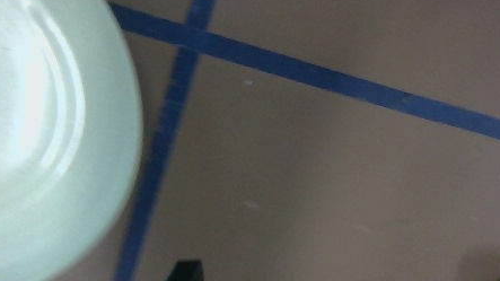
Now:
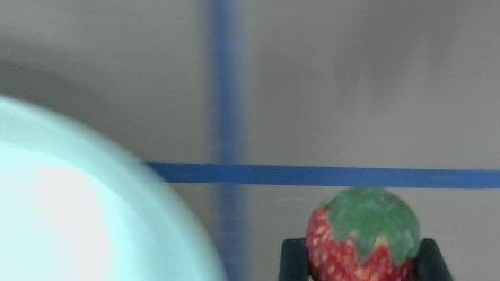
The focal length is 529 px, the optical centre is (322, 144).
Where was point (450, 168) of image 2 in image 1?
[418, 93]
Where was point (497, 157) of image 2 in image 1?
[466, 94]
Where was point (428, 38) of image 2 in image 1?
out of view
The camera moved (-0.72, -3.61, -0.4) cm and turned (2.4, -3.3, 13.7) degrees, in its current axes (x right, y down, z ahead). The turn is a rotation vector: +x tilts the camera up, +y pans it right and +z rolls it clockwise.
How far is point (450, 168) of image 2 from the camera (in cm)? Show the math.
Same point in image 1: (418, 93)
Lens distortion: small
Corrected for the turn = (418, 93) rotated by (-2.4, 3.3, -13.7) degrees = (437, 90)
Disparity in y = 90 − 168 = -78 px
Pixels from centre = 90 − 144 = -54 px
Depth = (focal length × move down − pixels from centre × move ahead) / disparity = (529 × (-3.61) − (-54) × (-0.4)) / (-78) = (-1909.69 − 21.6) / (-78) = -1931.29 / (-78) = 24.8 cm
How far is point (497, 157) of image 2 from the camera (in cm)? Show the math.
Same point in image 1: (466, 94)
Lens distortion: small
Corrected for the turn = (466, 94) rotated by (-2.4, 3.3, -13.7) degrees = (485, 79)
Disparity in y = 79 − 157 = -78 px
Pixels from centre = 79 − 144 = -65 px
Depth = (focal length × move down − pixels from centre × move ahead) / disparity = (529 × (-3.61) − (-65) × (-0.4)) / (-78) = (-1909.69 − 26) / (-78) = -1935.69 / (-78) = 24.8 cm
